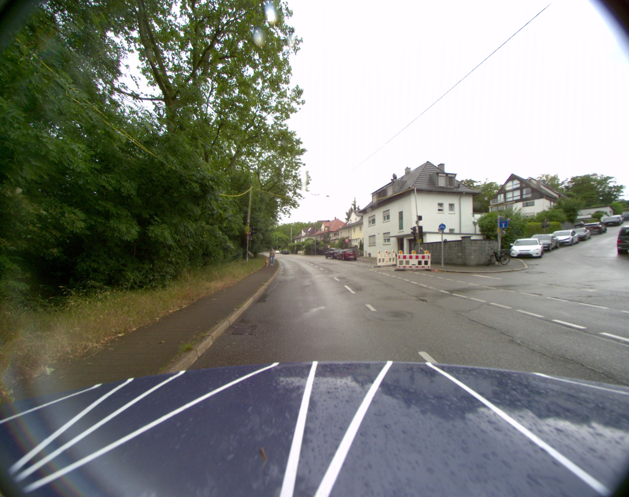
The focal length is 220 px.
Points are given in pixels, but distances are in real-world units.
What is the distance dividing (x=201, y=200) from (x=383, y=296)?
20.8 ft

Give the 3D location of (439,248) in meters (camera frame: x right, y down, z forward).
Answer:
(9.36, -0.18, 16.74)

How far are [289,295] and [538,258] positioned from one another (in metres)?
20.4

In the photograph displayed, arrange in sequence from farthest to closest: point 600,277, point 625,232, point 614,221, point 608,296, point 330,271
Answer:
point 614,221
point 625,232
point 330,271
point 600,277
point 608,296

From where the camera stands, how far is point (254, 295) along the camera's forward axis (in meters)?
7.51

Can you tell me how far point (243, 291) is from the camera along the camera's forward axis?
326 inches

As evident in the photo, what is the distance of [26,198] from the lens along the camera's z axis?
12.3 feet

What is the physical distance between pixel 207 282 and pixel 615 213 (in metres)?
98.2

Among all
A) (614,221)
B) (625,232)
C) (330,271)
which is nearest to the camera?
(330,271)

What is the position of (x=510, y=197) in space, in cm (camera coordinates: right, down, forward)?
(4617, -1264, 5227)

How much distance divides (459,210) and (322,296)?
79.7ft

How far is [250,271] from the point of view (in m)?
13.3

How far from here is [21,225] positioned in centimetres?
309

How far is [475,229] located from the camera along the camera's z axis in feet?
83.4

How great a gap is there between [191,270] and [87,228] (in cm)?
534

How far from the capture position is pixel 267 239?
91.4 feet

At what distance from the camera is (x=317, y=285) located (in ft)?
32.8

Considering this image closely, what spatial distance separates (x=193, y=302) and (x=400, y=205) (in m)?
24.7

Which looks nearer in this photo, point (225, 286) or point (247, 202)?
point (225, 286)

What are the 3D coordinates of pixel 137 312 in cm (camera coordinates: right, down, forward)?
(-367, 127, 455)

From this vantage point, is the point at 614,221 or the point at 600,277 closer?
the point at 600,277

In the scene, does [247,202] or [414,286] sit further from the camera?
[247,202]

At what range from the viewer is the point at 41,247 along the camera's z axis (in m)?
3.48
